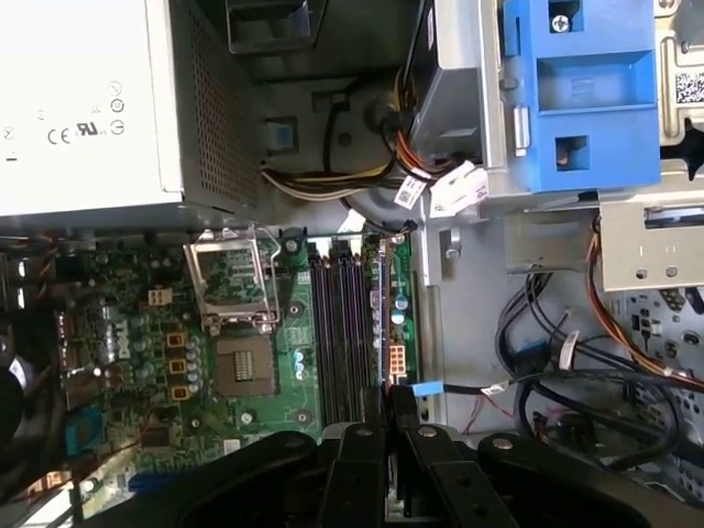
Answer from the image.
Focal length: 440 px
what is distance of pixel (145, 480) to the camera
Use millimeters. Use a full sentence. Relative to the camera, pixel (145, 480) sits at a depth of 301 millimeters.
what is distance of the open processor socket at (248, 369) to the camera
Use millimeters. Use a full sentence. Relative to the camera, the open processor socket at (248, 369) sits at a depth of 298 millimeters.
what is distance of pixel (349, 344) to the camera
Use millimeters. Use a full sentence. Relative to the camera, pixel (349, 344) sits at a depth of 290 millimeters.
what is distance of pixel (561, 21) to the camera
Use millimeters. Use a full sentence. Relative to the camera, pixel (561, 21) sits at a depth of 137 millimeters.
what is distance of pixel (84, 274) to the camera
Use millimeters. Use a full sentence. Relative to the camera, pixel (84, 274) sits at a depth of 295 millimeters.
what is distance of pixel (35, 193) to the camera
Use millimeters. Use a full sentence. Relative to the camera, pixel (35, 193) sits at a depth of 153 millimeters.
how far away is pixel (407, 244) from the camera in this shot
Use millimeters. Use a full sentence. From the look of it, pixel (407, 244) is 292 millimeters from the camera.
